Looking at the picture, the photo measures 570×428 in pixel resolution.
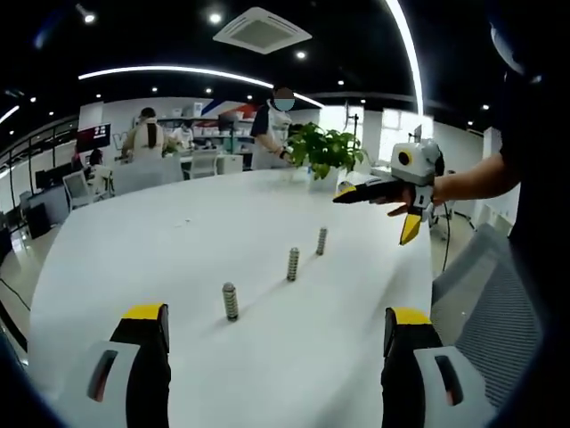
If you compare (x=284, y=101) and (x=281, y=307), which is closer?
(x=281, y=307)

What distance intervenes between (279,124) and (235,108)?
14.038 ft

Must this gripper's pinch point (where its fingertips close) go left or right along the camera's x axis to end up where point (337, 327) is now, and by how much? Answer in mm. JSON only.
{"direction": "right", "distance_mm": 66}

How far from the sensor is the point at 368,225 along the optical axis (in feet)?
1.724

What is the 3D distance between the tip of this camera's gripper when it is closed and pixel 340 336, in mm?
132

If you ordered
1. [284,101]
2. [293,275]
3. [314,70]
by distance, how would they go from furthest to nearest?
[314,70] > [284,101] > [293,275]

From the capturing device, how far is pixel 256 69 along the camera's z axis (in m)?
3.415

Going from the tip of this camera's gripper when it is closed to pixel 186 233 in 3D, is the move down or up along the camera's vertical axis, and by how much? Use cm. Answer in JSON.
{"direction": "up", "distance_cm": 2.9}

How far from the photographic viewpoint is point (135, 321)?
0.206ft

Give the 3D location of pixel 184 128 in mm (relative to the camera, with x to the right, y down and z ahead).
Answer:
(-2434, -2300, 3847)

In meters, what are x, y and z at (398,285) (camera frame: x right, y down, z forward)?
(0.206, 0.115, 0.274)

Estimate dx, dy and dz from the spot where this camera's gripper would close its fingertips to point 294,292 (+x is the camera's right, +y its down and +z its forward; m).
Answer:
(0.015, 0.048, 0.153)

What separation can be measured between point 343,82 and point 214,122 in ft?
11.504

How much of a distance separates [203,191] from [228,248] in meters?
0.518

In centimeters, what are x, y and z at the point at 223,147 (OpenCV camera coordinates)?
(-132.9, -164.8, 386.4)

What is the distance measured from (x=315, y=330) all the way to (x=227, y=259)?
0.205 m

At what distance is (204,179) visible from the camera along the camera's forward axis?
1.040m

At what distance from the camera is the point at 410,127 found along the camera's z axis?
3651 mm

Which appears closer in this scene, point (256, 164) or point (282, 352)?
point (282, 352)

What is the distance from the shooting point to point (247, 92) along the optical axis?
14.986 ft

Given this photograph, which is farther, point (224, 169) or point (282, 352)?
point (224, 169)

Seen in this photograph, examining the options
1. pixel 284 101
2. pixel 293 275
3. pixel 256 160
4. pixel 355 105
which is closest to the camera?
pixel 293 275

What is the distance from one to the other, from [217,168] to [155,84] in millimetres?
3225

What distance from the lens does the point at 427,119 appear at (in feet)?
10.299

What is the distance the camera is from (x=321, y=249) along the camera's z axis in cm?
37.0

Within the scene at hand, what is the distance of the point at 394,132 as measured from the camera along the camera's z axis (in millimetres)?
3993

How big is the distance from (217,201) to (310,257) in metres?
0.432
